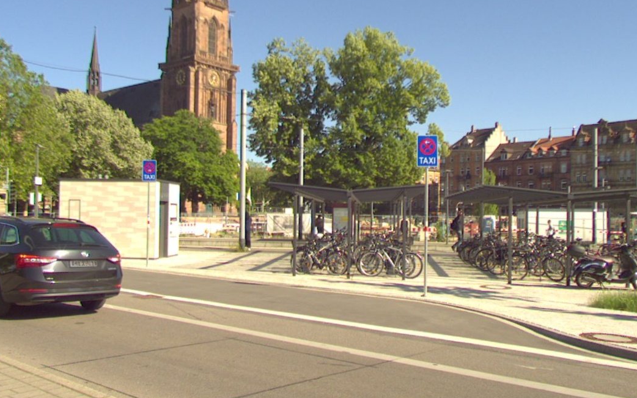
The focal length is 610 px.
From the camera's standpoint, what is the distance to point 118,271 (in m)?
9.29

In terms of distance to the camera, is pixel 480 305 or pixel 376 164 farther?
pixel 376 164

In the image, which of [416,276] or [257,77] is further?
[257,77]

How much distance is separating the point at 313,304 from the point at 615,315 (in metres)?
5.25

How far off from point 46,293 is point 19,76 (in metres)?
66.4

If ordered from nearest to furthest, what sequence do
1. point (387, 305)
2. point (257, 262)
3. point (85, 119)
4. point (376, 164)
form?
1. point (387, 305)
2. point (257, 262)
3. point (376, 164)
4. point (85, 119)

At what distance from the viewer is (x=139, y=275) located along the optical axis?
16774mm

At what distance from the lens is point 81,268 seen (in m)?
8.99

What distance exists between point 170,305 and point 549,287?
995 cm

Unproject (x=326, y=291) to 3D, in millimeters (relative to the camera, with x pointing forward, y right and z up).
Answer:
(13218, 166, -1955)

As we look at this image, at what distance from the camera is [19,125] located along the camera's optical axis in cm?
6751

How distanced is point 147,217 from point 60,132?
49.9 m

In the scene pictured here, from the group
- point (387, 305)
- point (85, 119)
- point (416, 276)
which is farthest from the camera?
point (85, 119)

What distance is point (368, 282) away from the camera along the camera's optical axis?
16343 millimetres

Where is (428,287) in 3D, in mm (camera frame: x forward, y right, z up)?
(15396, 2765, -2151)

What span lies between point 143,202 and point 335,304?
12.7m

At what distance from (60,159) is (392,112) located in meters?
39.9

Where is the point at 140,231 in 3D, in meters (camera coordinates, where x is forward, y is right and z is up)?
(21.97, -6.45, -1.15)

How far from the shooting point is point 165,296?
12.5 metres

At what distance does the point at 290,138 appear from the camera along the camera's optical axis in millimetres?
61389

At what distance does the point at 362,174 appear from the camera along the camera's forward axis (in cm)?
5970

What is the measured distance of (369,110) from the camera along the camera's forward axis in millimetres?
64114

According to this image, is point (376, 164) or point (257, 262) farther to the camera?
point (376, 164)
